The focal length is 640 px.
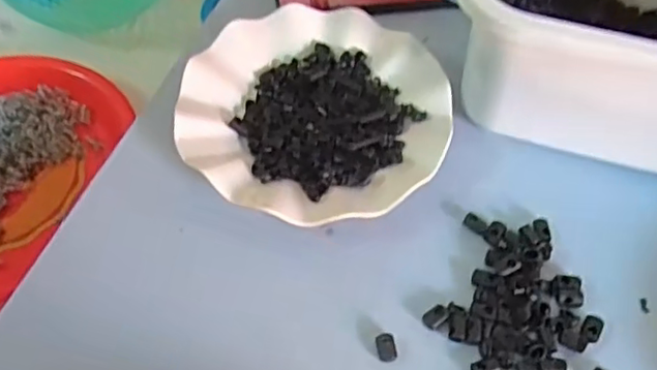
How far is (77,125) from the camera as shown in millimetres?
532

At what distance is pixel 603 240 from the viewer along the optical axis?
41.7cm

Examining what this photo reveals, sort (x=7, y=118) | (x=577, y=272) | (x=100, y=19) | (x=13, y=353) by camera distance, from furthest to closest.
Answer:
(x=100, y=19) > (x=7, y=118) > (x=577, y=272) > (x=13, y=353)

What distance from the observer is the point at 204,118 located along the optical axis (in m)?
0.436

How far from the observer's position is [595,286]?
0.402 metres

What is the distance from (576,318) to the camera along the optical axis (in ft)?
1.259

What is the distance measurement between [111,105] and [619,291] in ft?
1.330

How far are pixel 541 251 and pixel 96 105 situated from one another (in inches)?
14.63

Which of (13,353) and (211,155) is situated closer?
(13,353)

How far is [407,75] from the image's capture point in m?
0.464

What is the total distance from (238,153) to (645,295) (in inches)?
10.67

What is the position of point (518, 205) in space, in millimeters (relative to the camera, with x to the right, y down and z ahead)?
(127, 13, 429)

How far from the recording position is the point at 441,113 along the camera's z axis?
1.462 ft

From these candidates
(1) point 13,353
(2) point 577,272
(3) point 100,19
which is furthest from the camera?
(3) point 100,19

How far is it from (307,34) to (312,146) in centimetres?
10.5

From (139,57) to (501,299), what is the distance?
402mm

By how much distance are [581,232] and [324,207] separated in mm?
168

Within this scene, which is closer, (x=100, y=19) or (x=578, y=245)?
(x=578, y=245)

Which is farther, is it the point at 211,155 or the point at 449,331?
the point at 211,155

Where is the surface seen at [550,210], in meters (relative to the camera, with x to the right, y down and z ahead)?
(0.147, 0.017, 0.426)

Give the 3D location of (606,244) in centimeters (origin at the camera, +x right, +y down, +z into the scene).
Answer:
(17.9, 3.8, 41.6)

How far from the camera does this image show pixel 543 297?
0.389 metres

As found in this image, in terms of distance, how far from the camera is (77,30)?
60.0 cm
